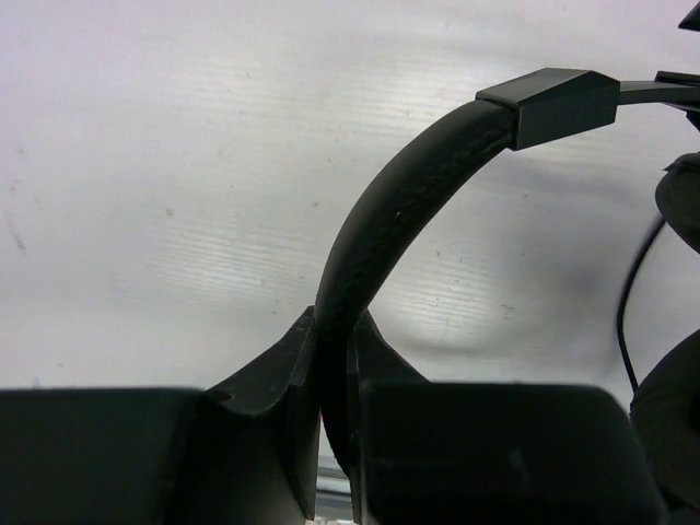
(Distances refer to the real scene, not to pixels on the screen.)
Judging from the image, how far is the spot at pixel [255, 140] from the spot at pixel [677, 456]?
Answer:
About 238mm apart.
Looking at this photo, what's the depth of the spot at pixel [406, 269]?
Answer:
I'd say 253mm.
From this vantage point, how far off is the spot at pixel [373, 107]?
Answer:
I'd say 234mm.
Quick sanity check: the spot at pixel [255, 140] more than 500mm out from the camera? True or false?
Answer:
false
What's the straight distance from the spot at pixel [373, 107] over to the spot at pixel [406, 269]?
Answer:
Just about 93mm.
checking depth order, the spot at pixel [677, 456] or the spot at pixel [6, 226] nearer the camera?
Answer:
The spot at pixel [677, 456], I think.
